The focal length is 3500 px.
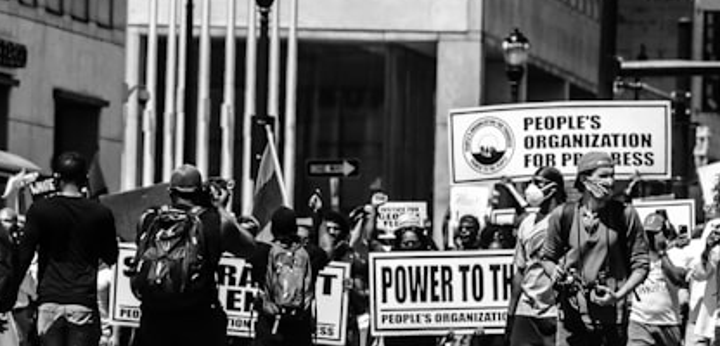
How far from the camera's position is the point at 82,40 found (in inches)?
2020

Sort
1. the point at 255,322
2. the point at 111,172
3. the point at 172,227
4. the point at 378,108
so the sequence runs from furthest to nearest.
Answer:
the point at 378,108
the point at 111,172
the point at 255,322
the point at 172,227

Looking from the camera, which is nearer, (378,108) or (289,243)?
(289,243)

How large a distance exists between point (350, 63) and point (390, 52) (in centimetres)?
81

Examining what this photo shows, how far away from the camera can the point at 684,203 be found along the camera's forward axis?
32998 millimetres

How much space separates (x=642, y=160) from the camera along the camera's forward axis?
32.2 meters

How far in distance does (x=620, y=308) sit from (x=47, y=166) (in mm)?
30347

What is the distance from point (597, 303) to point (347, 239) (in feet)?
40.8

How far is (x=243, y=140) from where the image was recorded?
65349mm

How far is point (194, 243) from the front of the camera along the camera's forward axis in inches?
768

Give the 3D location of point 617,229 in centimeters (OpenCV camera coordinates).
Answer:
(147, 32, 1999)

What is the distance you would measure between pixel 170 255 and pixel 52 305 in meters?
1.83

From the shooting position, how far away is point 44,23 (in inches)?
1939

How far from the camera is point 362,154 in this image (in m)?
68.3

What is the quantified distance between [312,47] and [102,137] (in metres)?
17.1

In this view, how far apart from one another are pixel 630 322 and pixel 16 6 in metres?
21.2

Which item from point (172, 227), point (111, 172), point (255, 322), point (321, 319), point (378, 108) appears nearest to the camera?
point (172, 227)

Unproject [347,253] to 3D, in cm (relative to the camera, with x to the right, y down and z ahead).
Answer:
(-11, 71, 3091)

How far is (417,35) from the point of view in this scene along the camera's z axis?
2693 inches

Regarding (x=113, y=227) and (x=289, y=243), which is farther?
(x=289, y=243)

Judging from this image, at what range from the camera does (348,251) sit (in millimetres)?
31039

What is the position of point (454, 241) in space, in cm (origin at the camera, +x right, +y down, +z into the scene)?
(87, 63, 3232)

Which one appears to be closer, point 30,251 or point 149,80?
point 30,251
